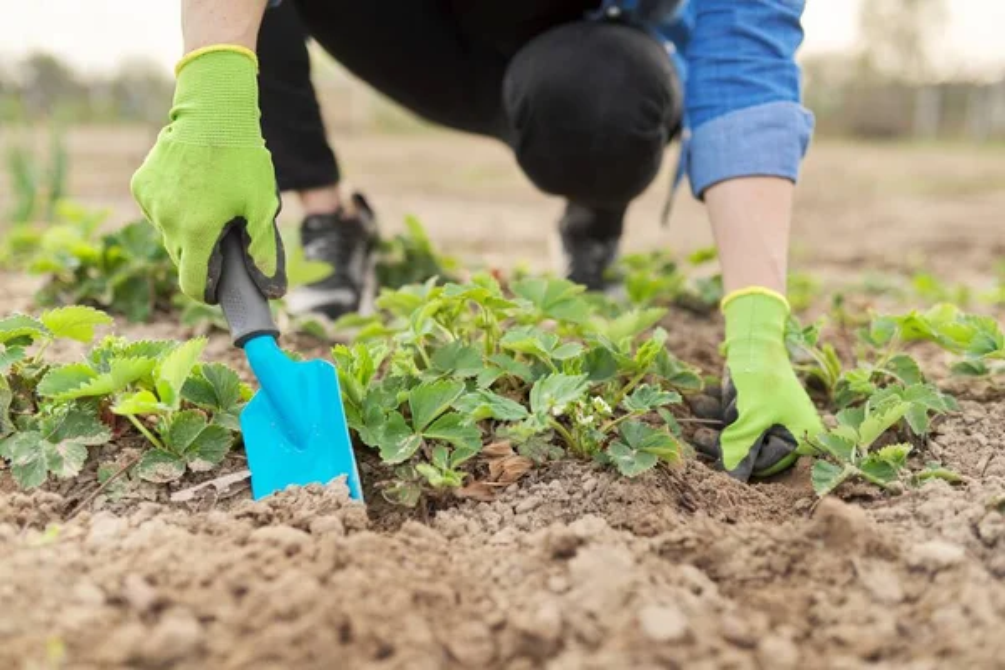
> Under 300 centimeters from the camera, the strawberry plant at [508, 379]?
Yes
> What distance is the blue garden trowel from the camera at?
Estimated at 107.8 centimeters.
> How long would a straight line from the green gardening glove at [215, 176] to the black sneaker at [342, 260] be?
approx 51.8 centimeters
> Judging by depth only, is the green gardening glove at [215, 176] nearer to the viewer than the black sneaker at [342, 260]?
Yes
